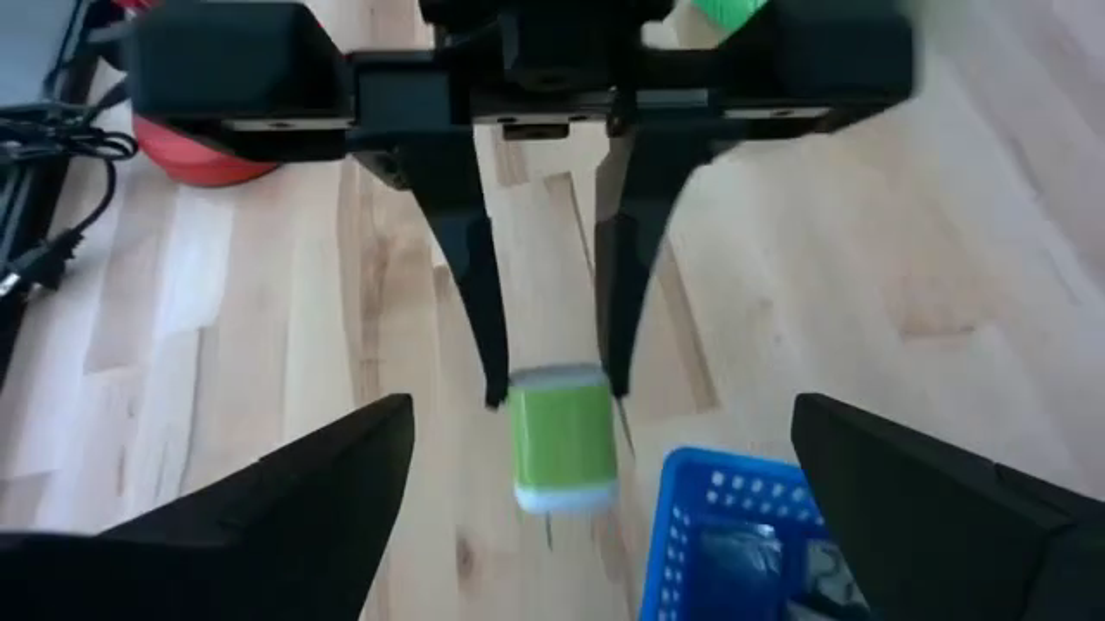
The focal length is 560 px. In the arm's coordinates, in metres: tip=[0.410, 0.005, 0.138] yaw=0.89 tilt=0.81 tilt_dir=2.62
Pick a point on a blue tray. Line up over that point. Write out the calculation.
Blue tray: pixel (722, 489)
Going straight down, the gripper lands at: (624, 457)
Error right in the picture ≈ 0.032 m
Error up in the picture ≈ 0.002 m
Picture right, in the arm's axes = (cos(yaw), sin(yaw)) = (cos(0.89), sin(0.89)) = (0.629, 0.777)
Picture up, in the arm's axes = (-sin(yaw), cos(yaw)) = (-0.777, 0.629)
Move = error right · picture right + error up · picture up = 0.032 · (0.629, 0.777) + 0.002 · (-0.777, 0.629) = (0.019, 0.026) m
Goal = tip + move = (0.410, 0.005) + (0.019, 0.026) = (0.429, 0.031) m
Length of the move = √(0.019² + 0.026²) = 0.032 m
Lined up already (within 0.02 m)? 0.032 ≥ 0.02, so no
